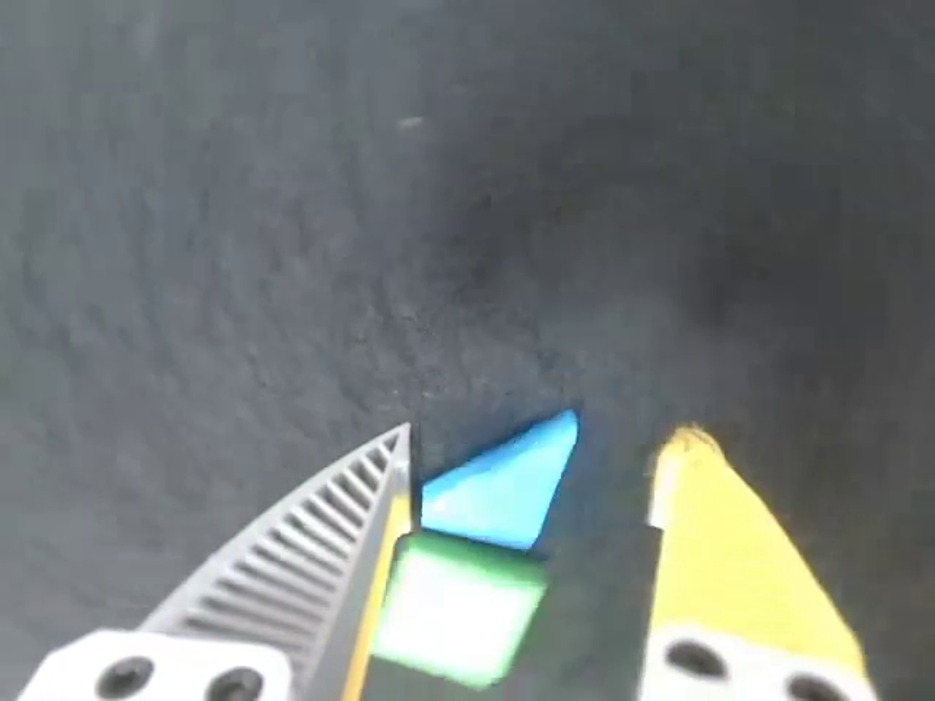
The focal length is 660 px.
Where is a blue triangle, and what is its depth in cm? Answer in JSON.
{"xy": [497, 487], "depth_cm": 15.3}
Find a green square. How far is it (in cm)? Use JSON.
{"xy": [455, 605], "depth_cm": 15.0}
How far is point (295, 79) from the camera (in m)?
0.13
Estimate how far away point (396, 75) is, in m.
0.12
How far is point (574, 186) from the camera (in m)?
0.13
